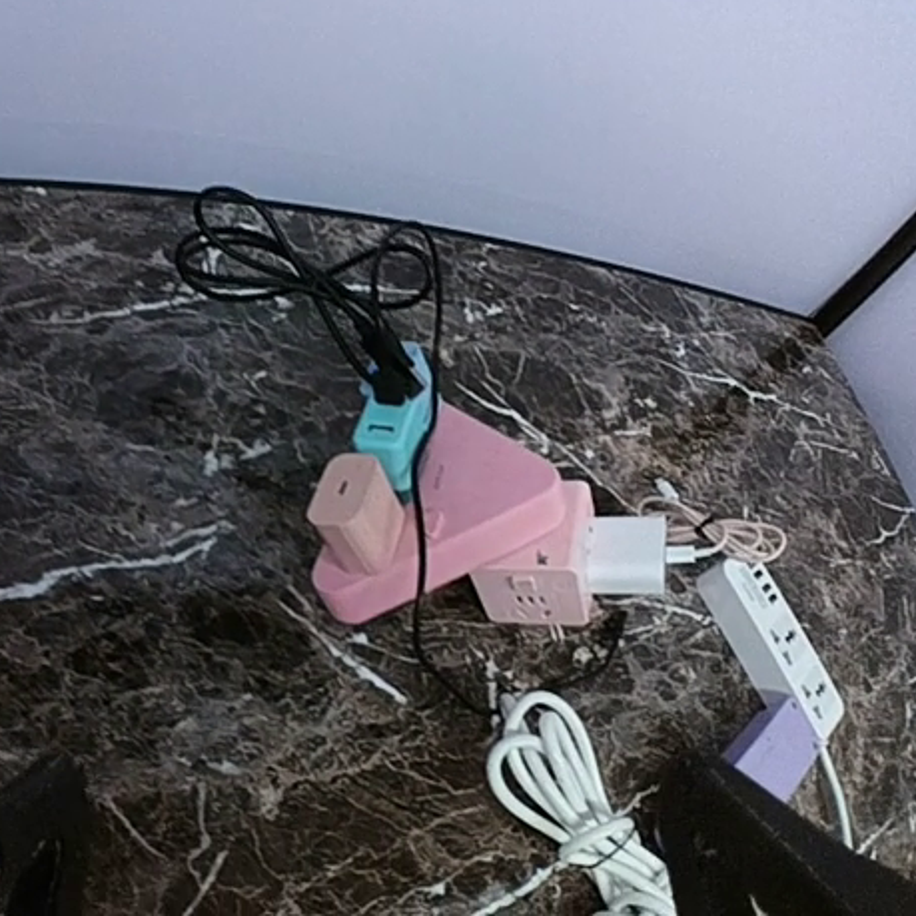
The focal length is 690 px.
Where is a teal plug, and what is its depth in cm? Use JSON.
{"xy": [396, 422], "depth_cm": 33.0}
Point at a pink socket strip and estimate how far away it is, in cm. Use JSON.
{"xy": [485, 507], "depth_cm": 33.2}
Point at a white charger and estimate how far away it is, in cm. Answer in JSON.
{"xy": [625, 553], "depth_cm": 34.4}
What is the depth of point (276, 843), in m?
0.278
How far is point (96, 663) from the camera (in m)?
0.299
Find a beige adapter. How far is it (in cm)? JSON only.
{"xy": [356, 513], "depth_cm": 30.1}
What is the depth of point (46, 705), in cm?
27.9
